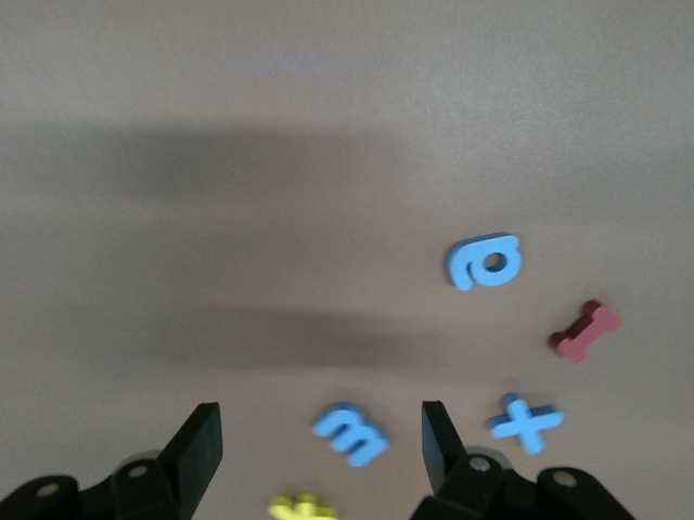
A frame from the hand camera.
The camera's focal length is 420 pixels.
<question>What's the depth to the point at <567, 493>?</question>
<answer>Around 9.5 centimeters</answer>
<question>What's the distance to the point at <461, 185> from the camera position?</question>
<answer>Around 20.0 centimeters</answer>
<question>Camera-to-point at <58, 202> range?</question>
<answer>Around 20.2 centimeters</answer>
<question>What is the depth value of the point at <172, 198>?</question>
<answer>Around 20.1 centimeters</answer>
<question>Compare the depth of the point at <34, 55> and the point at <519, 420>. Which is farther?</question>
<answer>The point at <519, 420></answer>
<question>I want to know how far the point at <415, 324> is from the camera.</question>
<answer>Around 22.1 centimeters</answer>
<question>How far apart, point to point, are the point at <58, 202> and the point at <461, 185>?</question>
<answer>Around 19.5 centimeters</answer>
